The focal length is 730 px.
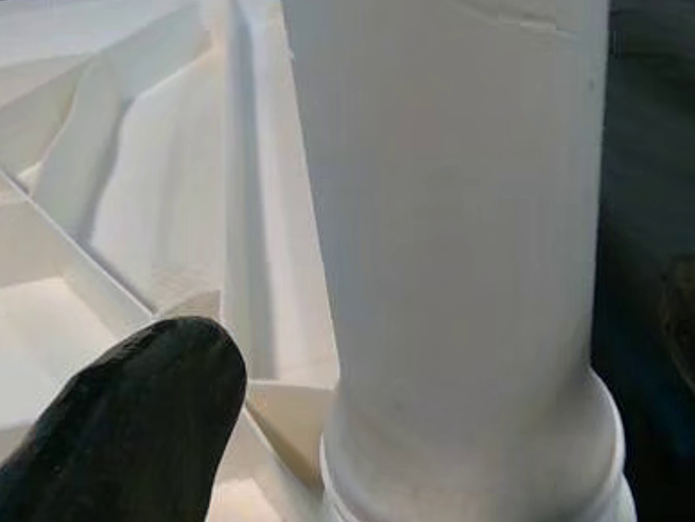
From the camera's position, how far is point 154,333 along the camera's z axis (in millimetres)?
93

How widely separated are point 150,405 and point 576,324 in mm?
51

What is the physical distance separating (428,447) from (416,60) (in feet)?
0.164

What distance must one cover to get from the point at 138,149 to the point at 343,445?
0.254m

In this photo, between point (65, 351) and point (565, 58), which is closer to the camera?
point (565, 58)

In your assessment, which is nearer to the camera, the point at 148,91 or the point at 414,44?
the point at 414,44

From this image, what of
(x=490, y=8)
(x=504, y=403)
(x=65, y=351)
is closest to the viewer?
(x=490, y=8)

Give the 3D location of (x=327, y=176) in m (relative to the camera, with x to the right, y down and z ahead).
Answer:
(-0.002, -0.009, 0.080)

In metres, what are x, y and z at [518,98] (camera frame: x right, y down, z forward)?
(0.016, -0.016, 0.068)

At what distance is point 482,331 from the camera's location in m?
0.082

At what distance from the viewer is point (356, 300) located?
8.7 cm

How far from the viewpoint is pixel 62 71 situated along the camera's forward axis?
0.350m

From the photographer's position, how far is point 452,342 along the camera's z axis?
83mm

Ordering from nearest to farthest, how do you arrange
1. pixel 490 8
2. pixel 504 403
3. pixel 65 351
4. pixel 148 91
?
pixel 490 8 → pixel 504 403 → pixel 65 351 → pixel 148 91

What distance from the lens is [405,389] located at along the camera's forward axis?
9.0 centimetres

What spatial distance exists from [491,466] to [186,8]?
39.2cm

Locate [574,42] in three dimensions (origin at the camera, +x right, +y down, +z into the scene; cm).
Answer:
(2.2, -2.1, 6.9)

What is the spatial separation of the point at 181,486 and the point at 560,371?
4.6 centimetres

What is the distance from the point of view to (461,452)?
0.092 metres

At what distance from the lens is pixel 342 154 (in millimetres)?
76

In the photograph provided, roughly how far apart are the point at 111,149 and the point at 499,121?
0.290 m

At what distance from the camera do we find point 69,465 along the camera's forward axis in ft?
0.223

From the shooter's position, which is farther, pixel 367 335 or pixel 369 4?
pixel 367 335
